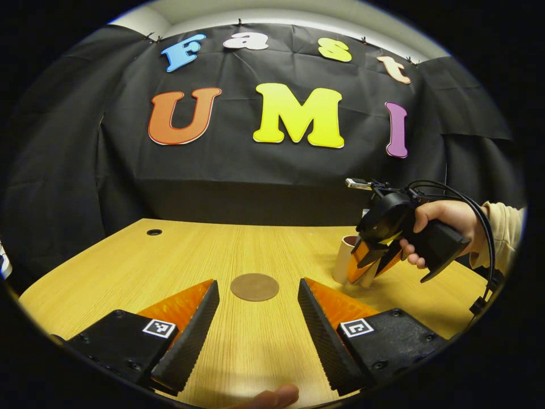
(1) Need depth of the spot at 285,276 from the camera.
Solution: Maybe 35.0 cm.
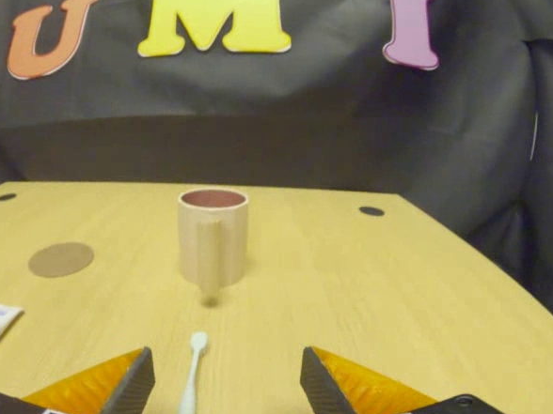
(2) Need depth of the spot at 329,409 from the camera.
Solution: Maybe 9.3 cm.
